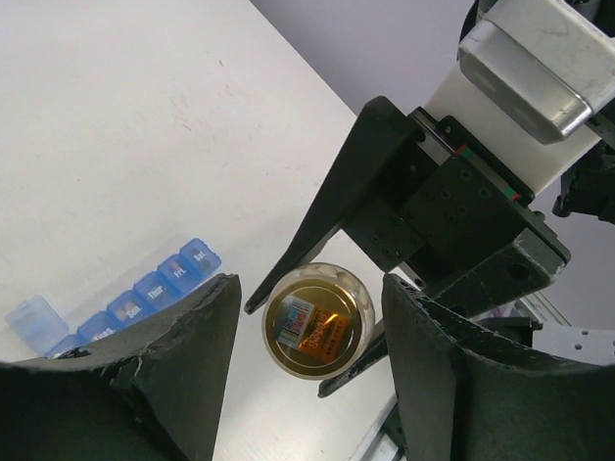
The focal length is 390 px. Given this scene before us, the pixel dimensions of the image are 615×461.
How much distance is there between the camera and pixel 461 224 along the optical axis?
170 millimetres

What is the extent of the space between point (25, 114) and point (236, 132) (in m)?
0.235

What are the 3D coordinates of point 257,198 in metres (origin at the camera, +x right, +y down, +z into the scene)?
(-0.064, -0.041, 0.489)

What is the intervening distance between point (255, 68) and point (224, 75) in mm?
62

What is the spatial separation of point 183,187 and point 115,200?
0.076 meters

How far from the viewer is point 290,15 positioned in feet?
2.303

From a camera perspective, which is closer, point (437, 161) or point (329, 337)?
point (329, 337)

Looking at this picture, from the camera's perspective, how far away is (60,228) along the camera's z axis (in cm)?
36.7

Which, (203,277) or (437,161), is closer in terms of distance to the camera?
(437,161)

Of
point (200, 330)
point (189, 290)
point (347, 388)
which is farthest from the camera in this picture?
point (347, 388)

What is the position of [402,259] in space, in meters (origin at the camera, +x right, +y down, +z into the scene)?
(0.053, 0.016, 0.214)

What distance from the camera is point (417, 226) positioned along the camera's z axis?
0.621ft

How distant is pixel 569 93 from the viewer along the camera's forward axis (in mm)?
104

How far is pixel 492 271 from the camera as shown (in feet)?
0.497

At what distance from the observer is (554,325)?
364 millimetres

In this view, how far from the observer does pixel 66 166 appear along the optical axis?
1.307 feet

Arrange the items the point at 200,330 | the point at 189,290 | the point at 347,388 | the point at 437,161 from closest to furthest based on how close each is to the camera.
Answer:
the point at 200,330 < the point at 437,161 < the point at 189,290 < the point at 347,388

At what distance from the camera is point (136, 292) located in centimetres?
35.1

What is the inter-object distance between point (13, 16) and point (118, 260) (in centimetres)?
33.8

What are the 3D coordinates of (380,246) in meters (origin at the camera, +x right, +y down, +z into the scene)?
(0.042, 0.009, 0.220)

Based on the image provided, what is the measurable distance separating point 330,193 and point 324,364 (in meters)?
0.076

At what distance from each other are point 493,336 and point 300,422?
1.124ft

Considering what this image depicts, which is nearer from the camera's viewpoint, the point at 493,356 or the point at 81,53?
the point at 493,356
